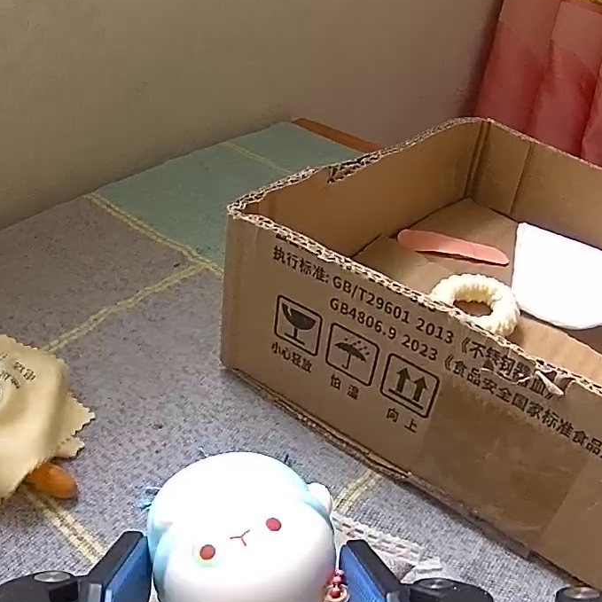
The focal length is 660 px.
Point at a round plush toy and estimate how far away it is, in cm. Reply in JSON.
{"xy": [236, 532], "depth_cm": 12.4}
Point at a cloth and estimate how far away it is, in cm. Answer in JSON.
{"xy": [0, 411], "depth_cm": 22.7}
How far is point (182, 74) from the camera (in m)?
0.419
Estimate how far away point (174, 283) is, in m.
0.332
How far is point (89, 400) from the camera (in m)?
0.270
